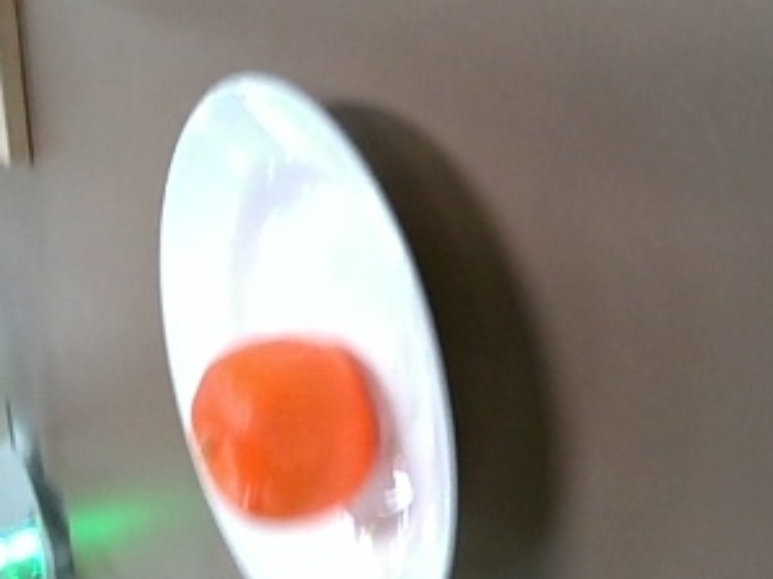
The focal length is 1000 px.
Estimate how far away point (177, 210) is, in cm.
44.2
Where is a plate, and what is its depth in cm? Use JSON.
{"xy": [285, 241], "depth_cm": 40.8}
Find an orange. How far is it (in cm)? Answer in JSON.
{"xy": [285, 420], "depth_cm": 36.3}
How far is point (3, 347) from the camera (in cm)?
97.5
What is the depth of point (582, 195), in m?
0.276
